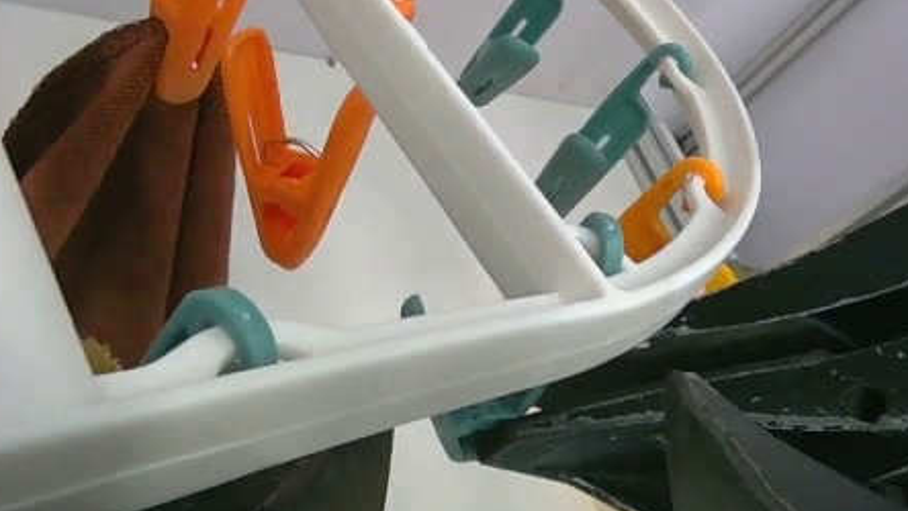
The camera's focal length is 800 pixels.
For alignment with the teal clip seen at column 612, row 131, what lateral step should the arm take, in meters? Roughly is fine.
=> My estimate is 0.02 m right.
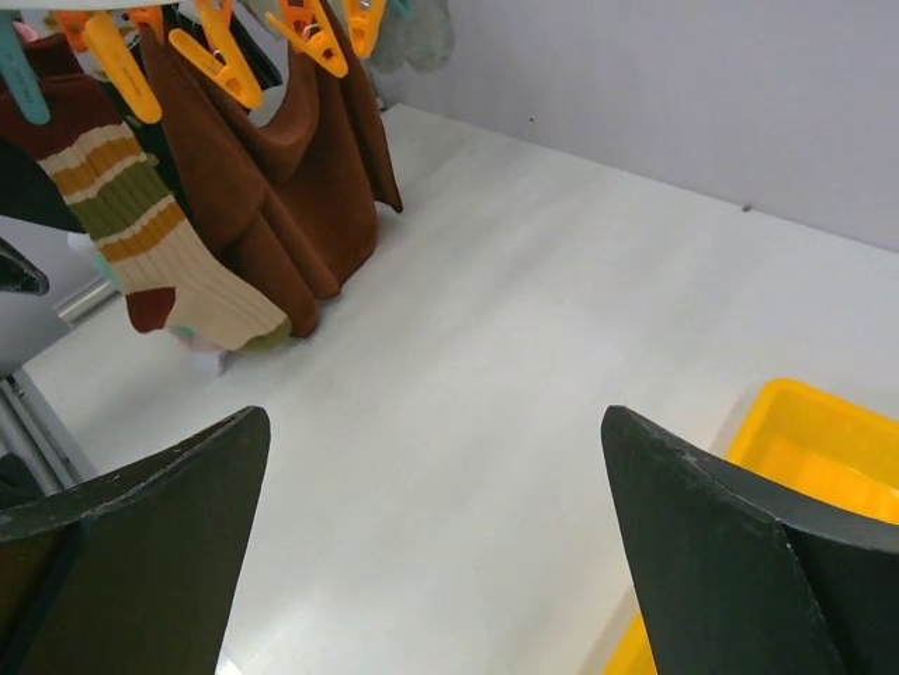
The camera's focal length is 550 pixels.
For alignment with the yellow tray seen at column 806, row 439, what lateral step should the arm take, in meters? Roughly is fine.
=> My estimate is 0.30 m right.
